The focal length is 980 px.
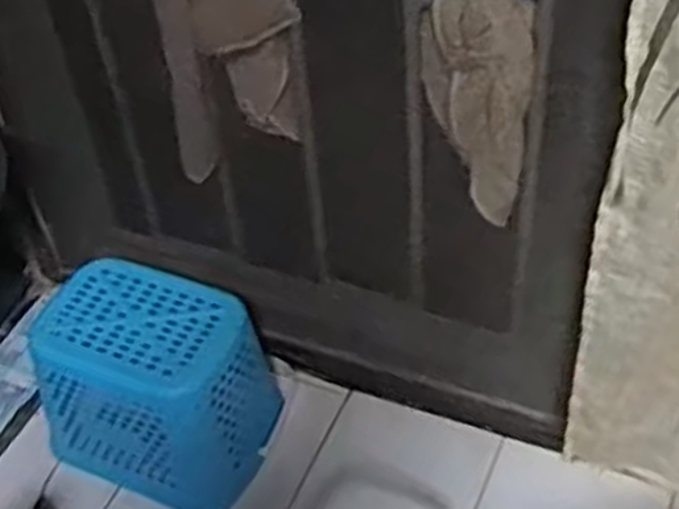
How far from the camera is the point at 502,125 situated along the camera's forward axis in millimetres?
762

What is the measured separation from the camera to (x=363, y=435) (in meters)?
0.884

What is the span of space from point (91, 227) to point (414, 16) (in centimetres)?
42.5

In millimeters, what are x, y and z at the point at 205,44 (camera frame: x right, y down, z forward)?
(-111, -174, 808)

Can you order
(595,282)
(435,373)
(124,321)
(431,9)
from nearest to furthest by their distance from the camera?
1. (595,282)
2. (431,9)
3. (124,321)
4. (435,373)

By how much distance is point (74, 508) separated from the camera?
2.785ft

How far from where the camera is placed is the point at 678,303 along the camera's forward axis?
63.1 cm

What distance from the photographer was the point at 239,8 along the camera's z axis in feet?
2.578

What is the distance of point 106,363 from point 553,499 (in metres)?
0.387

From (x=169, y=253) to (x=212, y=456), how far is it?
27.1 cm

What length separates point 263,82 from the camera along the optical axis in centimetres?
87.7

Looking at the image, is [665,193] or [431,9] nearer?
[665,193]

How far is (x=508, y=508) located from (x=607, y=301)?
261mm

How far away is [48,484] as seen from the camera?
0.865m

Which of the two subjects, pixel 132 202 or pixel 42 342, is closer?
pixel 42 342

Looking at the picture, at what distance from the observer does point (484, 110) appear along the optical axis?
29.67 inches

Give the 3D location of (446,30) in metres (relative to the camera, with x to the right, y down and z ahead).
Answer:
(0.080, -0.167, 0.731)

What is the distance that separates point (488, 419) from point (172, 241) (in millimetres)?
377

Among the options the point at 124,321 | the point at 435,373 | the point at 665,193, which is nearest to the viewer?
the point at 665,193

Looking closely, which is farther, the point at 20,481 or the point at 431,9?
the point at 20,481

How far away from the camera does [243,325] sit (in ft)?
2.651

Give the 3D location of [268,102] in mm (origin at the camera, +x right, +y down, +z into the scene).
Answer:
(-65, -139, 895)

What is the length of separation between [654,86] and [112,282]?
484 mm
